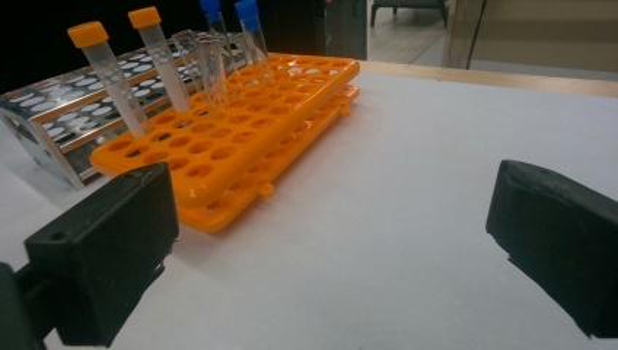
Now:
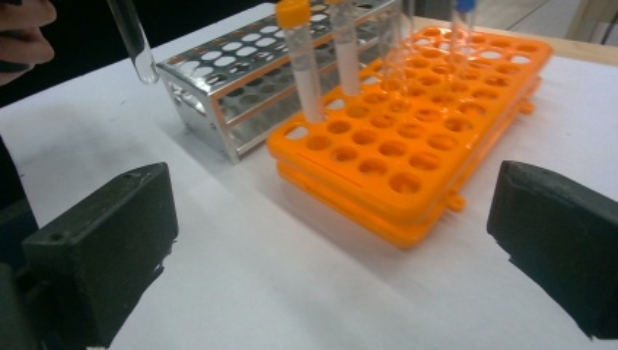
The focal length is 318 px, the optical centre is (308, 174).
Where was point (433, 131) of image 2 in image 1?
[240, 130]
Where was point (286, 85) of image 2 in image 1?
hidden
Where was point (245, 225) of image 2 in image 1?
hidden
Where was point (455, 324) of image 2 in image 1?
[248, 290]
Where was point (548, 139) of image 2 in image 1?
[363, 134]
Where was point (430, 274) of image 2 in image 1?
[238, 254]
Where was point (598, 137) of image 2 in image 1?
[399, 129]
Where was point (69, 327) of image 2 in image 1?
on the gripper
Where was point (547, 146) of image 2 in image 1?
[360, 140]
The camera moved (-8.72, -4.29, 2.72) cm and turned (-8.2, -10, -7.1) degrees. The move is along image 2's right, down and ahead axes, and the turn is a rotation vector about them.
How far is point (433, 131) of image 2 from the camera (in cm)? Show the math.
Match in image 1: (240, 130)
Lens distortion: small
Corrected for the turn = (240, 130) rotated by (8.2, 10, 7.1) degrees = (304, 79)
Parallax in x = 304 - 433 = -129 px
Pixels from centre = 304 - 308 = -4 px
Depth = (focal length * move right - pixels from centre * move ahead) / parallax = (318 * (-8.72) - (-4) * 2.72) / (-129) = (-2772.96 - (-10.88)) / (-129) = -2762.08 / (-129) = 21.4 cm
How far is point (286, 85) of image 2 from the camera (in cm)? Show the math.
Match in image 1: hidden, so can't triangulate
Estimated depth: about 29.4 cm
